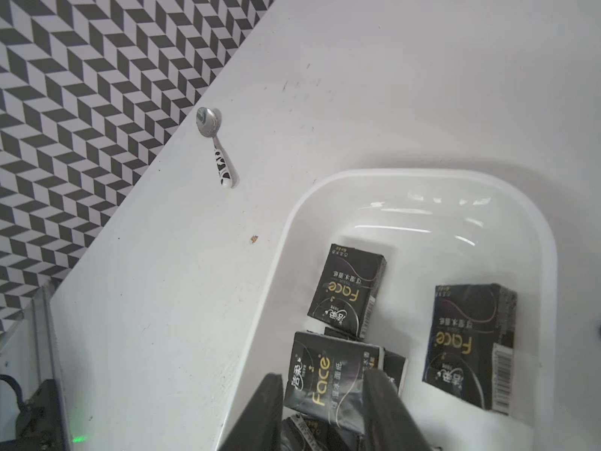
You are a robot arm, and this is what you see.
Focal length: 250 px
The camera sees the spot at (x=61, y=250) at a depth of 0.474 m.
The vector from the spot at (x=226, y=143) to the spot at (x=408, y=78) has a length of 0.253 m.
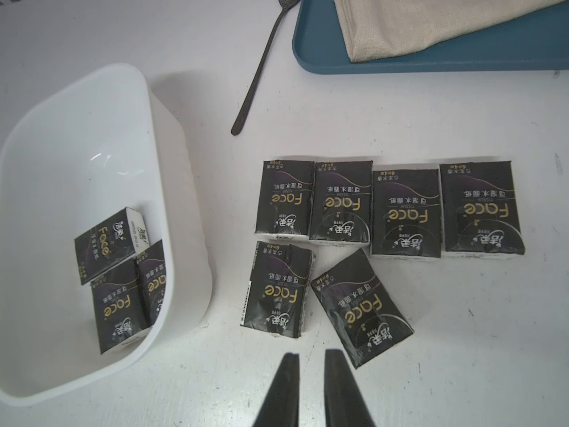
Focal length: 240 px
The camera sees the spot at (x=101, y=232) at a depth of 0.233 m.
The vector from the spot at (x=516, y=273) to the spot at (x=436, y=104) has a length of 0.138 m.
